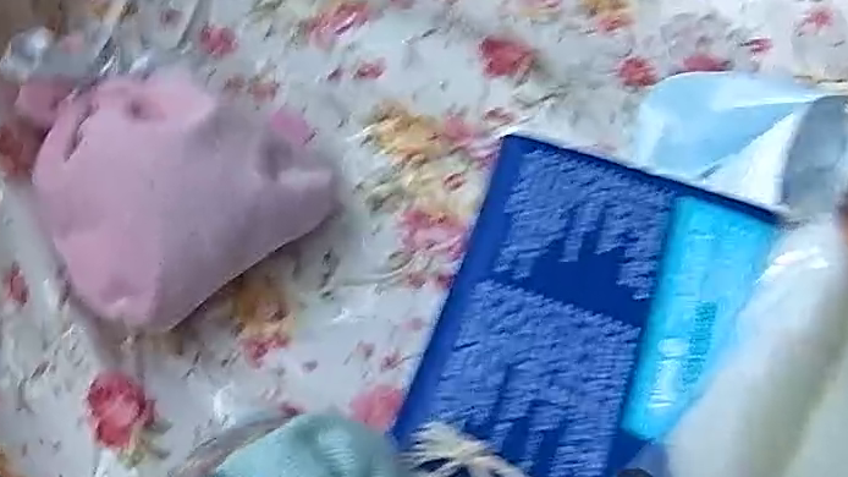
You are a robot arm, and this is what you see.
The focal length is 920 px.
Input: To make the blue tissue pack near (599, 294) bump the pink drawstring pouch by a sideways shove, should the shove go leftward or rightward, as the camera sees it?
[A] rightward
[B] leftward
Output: [B] leftward
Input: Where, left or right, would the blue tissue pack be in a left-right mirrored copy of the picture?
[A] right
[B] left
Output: [B] left
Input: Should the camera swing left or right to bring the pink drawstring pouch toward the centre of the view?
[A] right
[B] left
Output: [B] left
